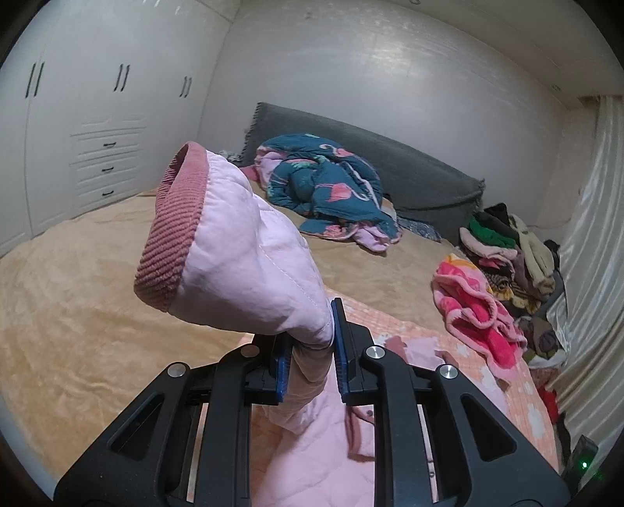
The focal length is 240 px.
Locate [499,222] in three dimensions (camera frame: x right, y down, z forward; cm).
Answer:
(143.2, -19.8, 139.8)

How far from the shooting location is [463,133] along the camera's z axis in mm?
1667

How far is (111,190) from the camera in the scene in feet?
4.753

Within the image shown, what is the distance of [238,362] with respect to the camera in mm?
67

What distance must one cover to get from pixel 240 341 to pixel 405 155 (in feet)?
6.262

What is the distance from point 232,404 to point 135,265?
686 millimetres

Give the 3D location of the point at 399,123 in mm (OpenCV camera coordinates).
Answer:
(788, -1110, 1811)

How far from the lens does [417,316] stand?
0.746 meters

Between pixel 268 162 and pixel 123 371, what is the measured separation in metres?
1.432

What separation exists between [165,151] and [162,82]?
0.728 meters

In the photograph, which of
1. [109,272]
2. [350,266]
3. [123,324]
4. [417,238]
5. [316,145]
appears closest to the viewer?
[123,324]

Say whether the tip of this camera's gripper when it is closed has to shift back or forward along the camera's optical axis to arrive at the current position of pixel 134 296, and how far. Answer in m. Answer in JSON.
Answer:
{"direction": "forward", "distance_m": 0.324}

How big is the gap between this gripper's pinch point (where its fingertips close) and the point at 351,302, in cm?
60.4

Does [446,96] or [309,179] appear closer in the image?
[309,179]

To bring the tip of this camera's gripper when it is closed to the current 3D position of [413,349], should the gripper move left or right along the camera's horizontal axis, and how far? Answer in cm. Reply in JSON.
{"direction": "right", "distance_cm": 26.2}

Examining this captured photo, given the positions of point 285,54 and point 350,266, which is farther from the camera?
point 285,54

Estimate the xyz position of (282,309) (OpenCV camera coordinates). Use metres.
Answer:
(-0.008, 0.018, 0.068)

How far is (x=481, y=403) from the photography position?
4.2 centimetres

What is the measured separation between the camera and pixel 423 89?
1627 mm

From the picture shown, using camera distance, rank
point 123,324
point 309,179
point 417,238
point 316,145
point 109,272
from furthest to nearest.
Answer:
point 417,238, point 316,145, point 309,179, point 109,272, point 123,324

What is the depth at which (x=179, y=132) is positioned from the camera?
1976 mm

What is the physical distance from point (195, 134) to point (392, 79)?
2117 mm

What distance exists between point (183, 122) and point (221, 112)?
41.9cm

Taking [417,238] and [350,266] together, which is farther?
[417,238]

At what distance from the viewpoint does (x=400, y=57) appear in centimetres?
155.5

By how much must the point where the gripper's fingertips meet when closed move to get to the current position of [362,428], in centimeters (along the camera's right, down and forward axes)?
(8.1, 24.8, 16.2)

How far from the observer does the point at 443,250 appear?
1518 millimetres
